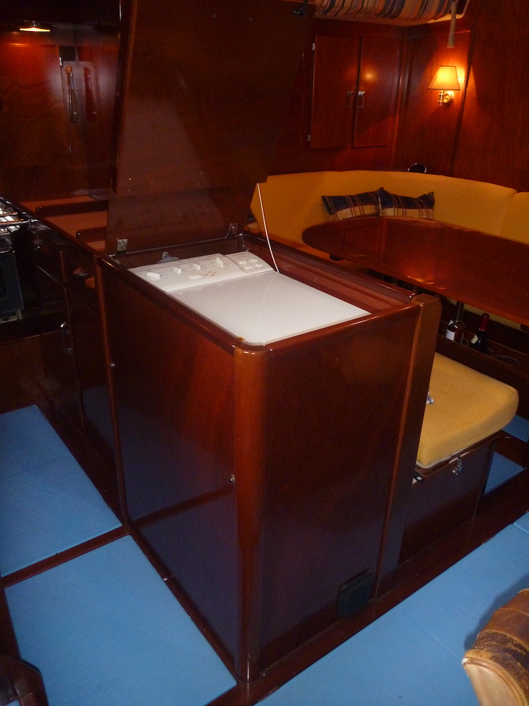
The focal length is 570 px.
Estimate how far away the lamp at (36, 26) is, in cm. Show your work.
Edge pixels: (18, 27), (51, 29)
Actual size ≈ 12.2 cm
Apparent size = √((51 - 18)² + (29 - 27)²) = 33 px
Distance from the camera = focal length · actual size / apparent size = 570 · 12.2 / 33 = 210.7 cm
